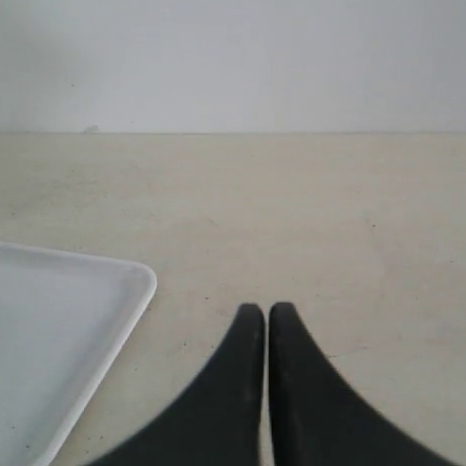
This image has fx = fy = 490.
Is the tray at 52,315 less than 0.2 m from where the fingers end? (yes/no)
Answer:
No.
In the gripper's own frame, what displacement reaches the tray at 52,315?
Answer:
Left: 0.166 m, down: 0.141 m and forward: 0.229 m.
